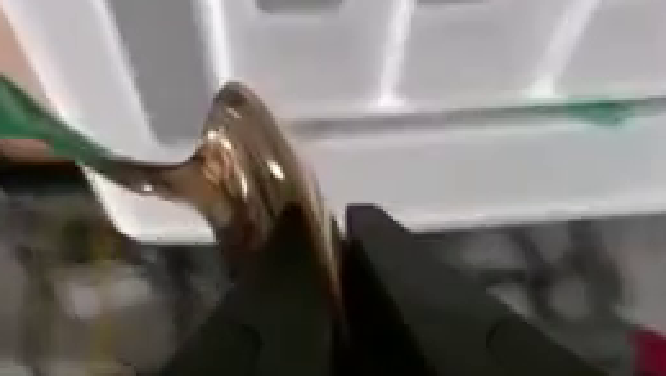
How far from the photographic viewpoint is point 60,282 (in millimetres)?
2809

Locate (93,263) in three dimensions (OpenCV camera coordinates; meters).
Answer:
(-0.811, 0.254, 2.781)

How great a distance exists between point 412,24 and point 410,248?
254 mm

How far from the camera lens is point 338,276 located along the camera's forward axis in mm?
91

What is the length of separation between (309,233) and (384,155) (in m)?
0.355

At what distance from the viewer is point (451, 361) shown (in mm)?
69

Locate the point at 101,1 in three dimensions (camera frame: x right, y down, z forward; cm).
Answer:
(-8.5, -6.8, 29.1)

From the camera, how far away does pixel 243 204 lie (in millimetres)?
113

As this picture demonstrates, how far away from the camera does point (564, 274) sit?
10.310 ft

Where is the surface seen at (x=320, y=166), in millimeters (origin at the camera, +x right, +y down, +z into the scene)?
(-8, -12, 445)

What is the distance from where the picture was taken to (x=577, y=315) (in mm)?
3042

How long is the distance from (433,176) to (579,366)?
0.381 metres

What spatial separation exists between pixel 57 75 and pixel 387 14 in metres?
0.126

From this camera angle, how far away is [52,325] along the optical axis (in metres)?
2.989

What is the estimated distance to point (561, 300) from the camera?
3.109 metres

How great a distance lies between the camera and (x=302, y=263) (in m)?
0.087
